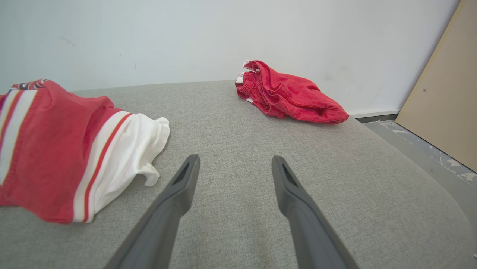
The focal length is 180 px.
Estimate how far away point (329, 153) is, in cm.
24.4
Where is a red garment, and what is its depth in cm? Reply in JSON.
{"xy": [284, 94], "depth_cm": 27.7}
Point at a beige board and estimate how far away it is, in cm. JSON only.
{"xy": [438, 115], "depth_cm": 82.4}
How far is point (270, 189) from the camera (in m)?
0.193
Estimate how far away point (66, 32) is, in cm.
47.8
